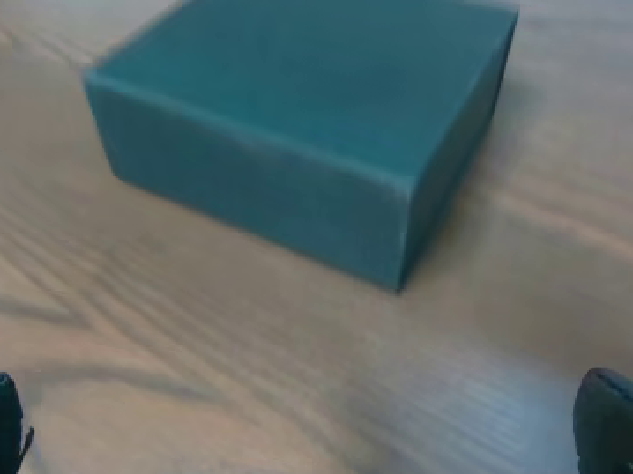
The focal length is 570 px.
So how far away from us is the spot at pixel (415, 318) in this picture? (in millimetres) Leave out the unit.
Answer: 302
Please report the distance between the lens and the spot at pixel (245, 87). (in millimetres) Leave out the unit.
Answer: 302
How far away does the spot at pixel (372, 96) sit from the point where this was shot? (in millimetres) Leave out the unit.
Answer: 294
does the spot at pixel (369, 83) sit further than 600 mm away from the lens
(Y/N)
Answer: N
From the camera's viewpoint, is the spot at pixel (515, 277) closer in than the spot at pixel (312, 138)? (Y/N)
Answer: N
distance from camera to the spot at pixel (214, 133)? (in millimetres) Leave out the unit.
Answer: 296
